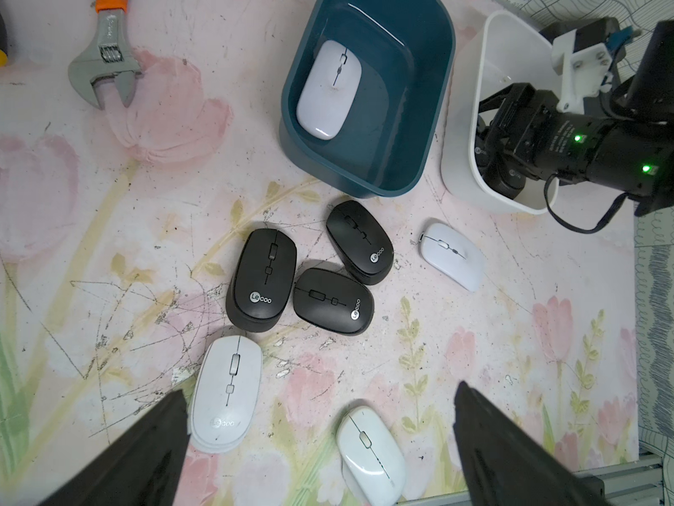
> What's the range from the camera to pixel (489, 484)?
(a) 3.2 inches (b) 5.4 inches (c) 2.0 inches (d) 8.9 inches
a
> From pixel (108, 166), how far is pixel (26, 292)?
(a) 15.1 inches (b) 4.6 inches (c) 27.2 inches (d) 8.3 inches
b
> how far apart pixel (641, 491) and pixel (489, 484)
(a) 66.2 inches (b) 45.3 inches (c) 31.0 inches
c
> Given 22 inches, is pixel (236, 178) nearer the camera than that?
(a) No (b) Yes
b
